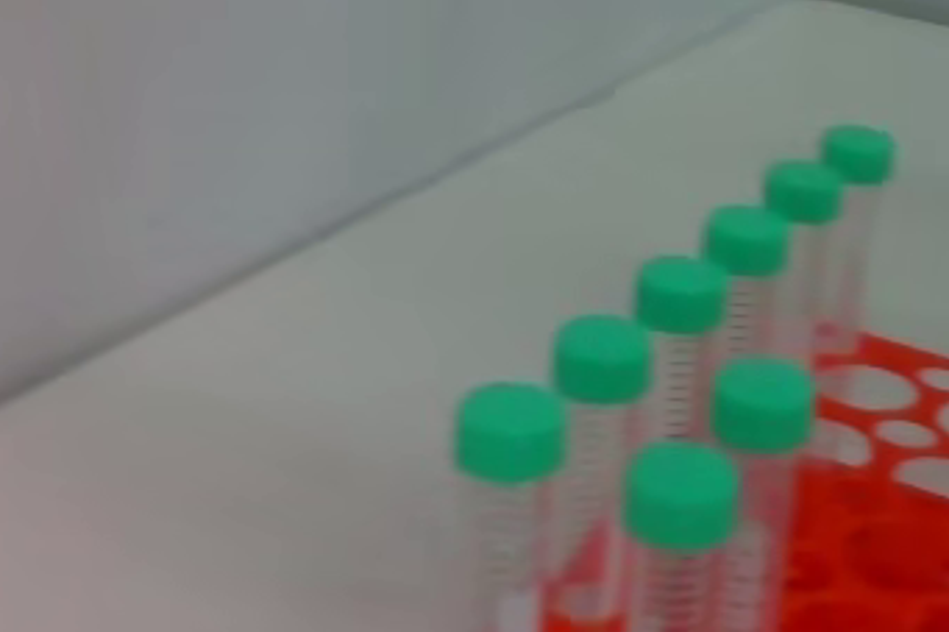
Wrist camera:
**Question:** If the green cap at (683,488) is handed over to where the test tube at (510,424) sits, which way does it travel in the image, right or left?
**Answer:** left

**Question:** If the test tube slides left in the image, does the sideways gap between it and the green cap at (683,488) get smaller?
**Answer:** no

